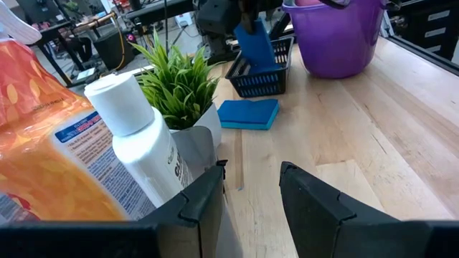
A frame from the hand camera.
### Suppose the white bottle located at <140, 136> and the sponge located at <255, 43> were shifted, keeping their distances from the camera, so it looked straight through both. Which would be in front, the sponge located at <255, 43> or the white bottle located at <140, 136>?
the white bottle

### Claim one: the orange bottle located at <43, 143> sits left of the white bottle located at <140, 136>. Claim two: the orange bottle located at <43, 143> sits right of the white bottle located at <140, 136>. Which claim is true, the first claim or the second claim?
the first claim

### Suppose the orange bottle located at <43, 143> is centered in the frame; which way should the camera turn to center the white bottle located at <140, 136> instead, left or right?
right

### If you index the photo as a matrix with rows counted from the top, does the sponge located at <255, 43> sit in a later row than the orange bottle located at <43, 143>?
no

